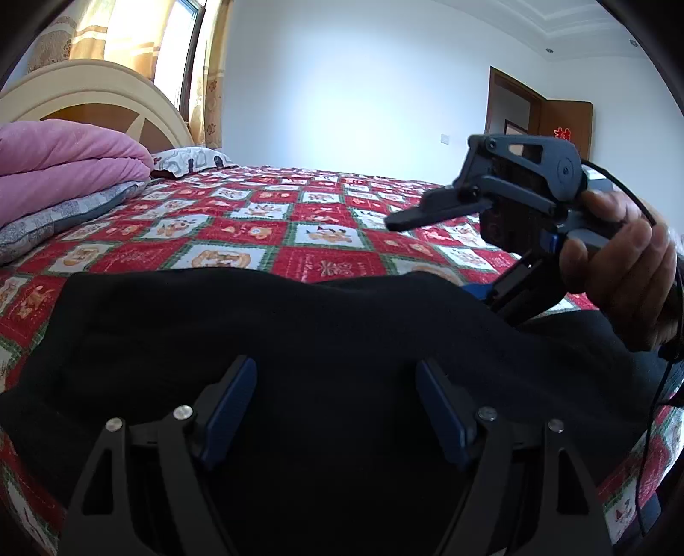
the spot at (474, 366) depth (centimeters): 12.1
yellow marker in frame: nope
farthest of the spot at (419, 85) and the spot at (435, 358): spot at (419, 85)
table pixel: table not visible
